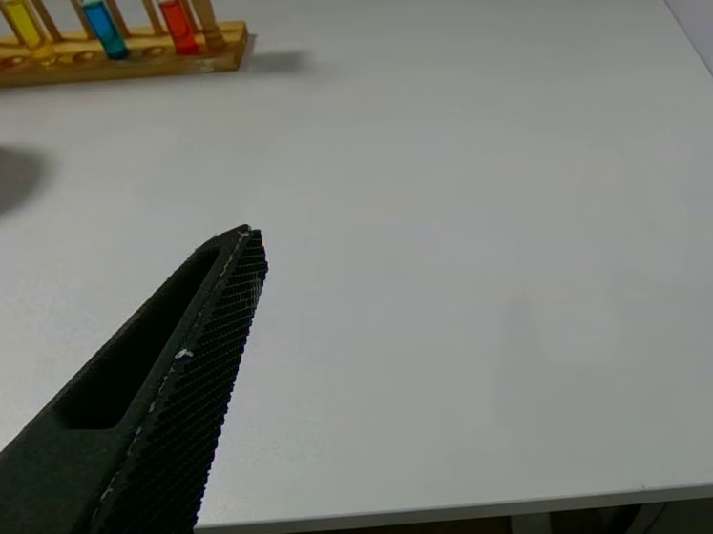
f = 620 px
The estimated depth of the spot at <396, 75> from the camera is 52.6 cm.
Between the spot at <103, 167> and the spot at <163, 400>, the more distant from the lens is the spot at <103, 167>.
The estimated distance from the spot at <563, 493> to the spot at <103, 167> is 39.4 cm.
The nearer to the camera, of the spot at <697, 404> and the spot at <323, 341>, is the spot at <697, 404>.
